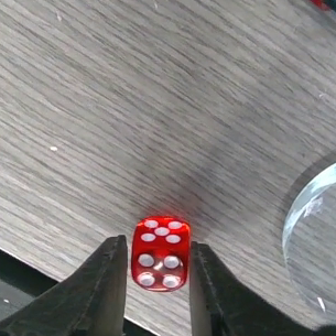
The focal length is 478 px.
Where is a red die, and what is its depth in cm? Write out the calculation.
Location: (162, 256)
Edges: (161, 216), (161, 291)
Apparent size = 291 - 216 = 75 px
True size ≈ 2.4 cm
Depth = focal length · true size / apparent size = 478 · 2.4 / 75 = 15.3 cm
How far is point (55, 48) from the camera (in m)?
0.133
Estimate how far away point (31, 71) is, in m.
0.137
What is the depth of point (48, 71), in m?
0.136
